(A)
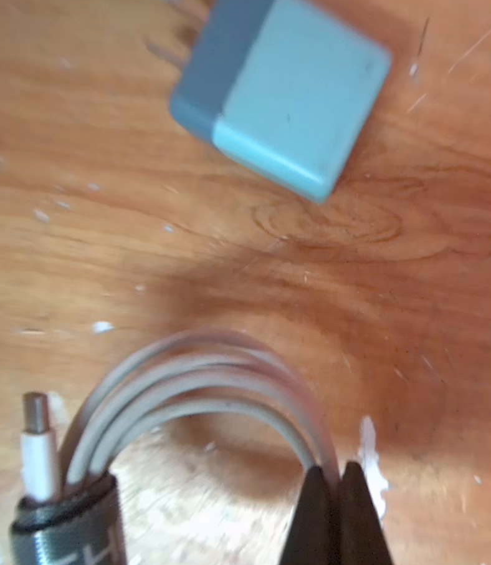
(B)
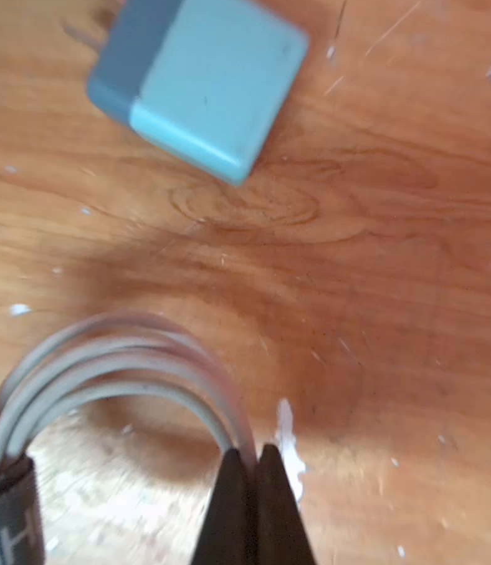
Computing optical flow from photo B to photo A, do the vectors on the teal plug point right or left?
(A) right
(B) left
A

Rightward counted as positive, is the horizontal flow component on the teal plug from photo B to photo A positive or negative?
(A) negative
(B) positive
B

